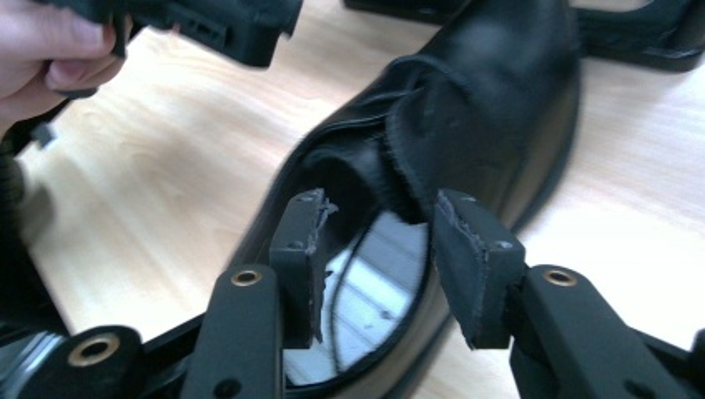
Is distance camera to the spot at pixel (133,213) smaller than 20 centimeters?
no
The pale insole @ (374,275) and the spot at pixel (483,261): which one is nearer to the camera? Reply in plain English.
Closer: the spot at pixel (483,261)
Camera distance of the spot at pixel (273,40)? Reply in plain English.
Somewhere near 16.2 centimeters.
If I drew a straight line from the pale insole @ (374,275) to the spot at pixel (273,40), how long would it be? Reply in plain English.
13.1 centimeters
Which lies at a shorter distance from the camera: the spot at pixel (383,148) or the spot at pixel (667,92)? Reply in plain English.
That's the spot at pixel (383,148).
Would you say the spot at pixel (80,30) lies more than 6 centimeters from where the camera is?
yes
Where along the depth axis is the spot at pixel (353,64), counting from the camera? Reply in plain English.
Roughly 29.8 centimeters.
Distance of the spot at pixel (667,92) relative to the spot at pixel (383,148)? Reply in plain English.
It's about 18.6 centimeters.
